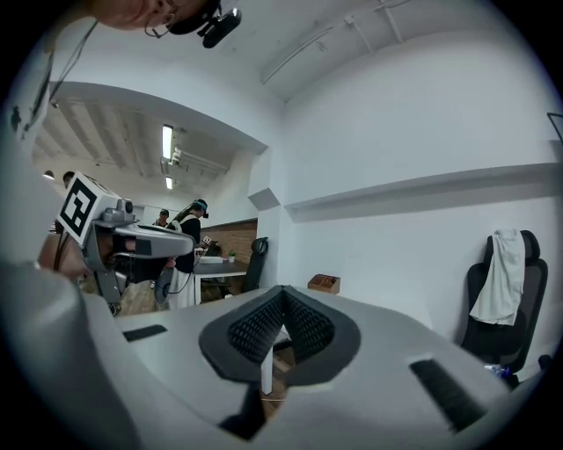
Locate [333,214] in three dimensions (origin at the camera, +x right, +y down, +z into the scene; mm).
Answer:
(419, -57, 1049)

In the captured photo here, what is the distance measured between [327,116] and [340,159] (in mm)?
541

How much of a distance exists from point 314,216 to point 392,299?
880 millimetres

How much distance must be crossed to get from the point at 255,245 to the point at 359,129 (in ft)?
4.220

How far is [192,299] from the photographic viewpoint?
126.1cm

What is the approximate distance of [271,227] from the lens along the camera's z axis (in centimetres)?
131.2

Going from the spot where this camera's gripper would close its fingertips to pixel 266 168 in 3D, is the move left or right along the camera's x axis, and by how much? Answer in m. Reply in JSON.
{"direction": "left", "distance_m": 0.153}

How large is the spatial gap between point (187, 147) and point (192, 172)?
1.334 m

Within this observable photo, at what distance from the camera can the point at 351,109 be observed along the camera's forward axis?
84.0cm

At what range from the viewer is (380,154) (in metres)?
0.679

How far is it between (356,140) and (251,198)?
3.755 feet

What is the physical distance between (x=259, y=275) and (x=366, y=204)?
1.030 meters

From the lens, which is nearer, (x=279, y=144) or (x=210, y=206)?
(x=279, y=144)

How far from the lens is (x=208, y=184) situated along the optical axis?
4.519 metres

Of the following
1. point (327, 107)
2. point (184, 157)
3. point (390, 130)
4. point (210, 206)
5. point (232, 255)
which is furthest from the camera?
point (210, 206)

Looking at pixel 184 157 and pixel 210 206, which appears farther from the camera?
pixel 210 206

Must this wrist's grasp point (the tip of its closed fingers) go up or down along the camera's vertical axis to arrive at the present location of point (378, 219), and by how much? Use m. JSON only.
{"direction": "up", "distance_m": 0.070}

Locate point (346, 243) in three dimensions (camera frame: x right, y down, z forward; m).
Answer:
(0.478, 0.167, 0.939)

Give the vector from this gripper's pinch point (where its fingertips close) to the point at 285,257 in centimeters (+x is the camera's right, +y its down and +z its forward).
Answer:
(3.1, 28.8, 111.5)

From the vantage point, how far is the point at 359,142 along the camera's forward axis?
2.591 feet

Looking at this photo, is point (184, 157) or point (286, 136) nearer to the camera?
point (286, 136)

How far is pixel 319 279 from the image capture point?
3.112 ft

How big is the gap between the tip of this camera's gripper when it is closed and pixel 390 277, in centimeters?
94.8

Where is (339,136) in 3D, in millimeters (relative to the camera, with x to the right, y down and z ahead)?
(453, -688, 915)

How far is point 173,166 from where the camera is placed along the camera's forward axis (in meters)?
2.898

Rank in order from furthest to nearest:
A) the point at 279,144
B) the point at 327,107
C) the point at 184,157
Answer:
the point at 184,157
the point at 279,144
the point at 327,107

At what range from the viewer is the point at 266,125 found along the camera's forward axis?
1311 millimetres
